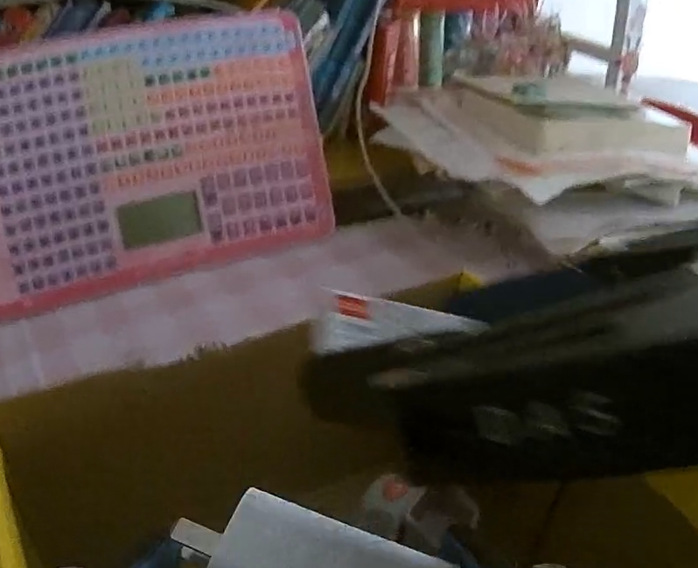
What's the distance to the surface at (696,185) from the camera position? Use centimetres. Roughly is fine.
59 centimetres.

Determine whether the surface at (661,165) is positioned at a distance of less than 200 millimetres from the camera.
Nope.

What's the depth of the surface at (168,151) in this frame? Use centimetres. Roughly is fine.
53 centimetres.

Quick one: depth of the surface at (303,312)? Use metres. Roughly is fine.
0.50 metres.

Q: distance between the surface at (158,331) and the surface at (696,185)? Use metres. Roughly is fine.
0.52 metres.

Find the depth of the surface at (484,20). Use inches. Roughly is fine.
29 inches.

